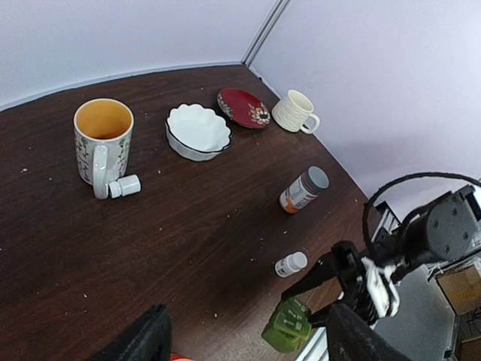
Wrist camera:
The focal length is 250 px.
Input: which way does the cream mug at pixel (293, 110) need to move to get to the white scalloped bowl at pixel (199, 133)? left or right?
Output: Left
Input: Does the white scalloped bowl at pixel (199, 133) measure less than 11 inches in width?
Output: Yes
